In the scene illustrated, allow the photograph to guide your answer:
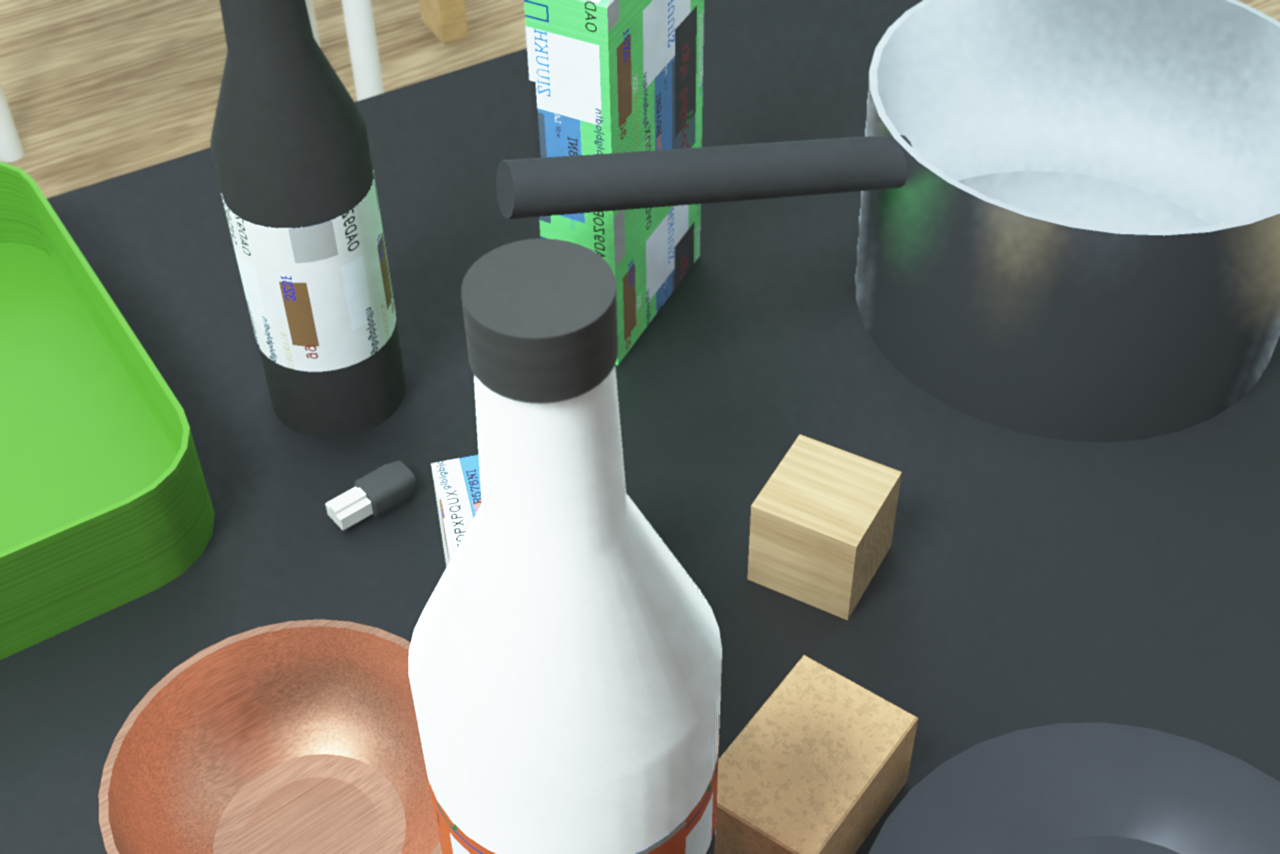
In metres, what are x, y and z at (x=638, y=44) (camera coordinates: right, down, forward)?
(-0.001, -0.152, 0.653)

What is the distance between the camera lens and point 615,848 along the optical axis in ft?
1.296

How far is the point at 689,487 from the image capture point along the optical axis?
2.268ft

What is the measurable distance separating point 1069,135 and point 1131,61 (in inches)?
1.99

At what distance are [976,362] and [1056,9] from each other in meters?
0.195

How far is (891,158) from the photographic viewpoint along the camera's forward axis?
66.6 centimetres

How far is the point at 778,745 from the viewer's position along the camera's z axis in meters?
0.552

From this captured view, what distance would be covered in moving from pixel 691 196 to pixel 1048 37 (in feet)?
0.821

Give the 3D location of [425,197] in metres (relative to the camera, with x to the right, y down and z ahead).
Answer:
(-0.109, -0.117, 0.837)

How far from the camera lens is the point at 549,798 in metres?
0.377

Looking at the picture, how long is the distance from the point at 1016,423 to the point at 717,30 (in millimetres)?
348

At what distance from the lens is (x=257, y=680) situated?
588 mm

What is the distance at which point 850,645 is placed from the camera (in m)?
0.631

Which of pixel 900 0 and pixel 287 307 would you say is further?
pixel 900 0

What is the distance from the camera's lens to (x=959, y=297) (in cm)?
68.1

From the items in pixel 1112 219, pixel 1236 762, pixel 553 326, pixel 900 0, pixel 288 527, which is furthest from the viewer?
pixel 900 0

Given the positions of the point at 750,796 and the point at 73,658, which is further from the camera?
the point at 73,658
